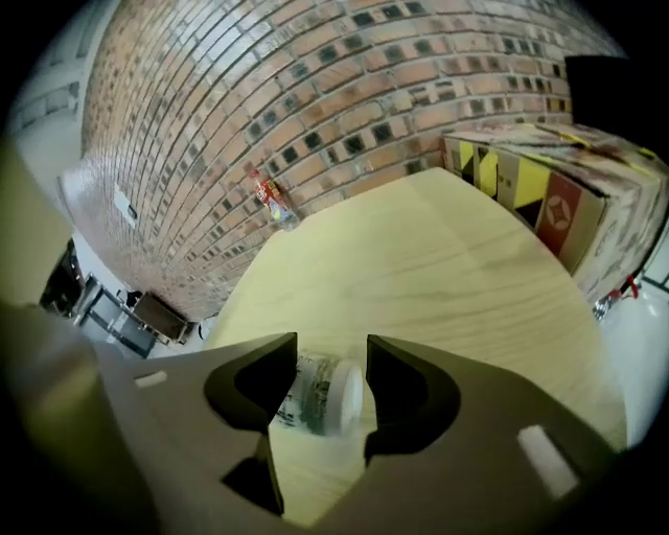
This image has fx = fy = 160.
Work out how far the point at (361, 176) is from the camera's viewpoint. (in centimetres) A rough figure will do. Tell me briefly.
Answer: The point at (361, 176) sits 39 cm from the camera.
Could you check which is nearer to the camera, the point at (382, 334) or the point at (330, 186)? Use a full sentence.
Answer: In the comparison between the point at (382, 334) and the point at (330, 186), the closer to the camera is the point at (382, 334).
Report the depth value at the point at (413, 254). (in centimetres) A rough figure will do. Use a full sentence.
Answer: The point at (413, 254) appears at a camera distance of 18 cm.
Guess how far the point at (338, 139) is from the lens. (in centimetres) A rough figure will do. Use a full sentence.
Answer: From the viewpoint of this photo, the point at (338, 139) is 33 cm away.
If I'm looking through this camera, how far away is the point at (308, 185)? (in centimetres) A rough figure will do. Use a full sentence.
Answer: From the lens, the point at (308, 185) is about 43 cm away.
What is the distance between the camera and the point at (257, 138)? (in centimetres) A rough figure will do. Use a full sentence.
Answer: The point at (257, 138) has a depth from the camera of 34 cm.
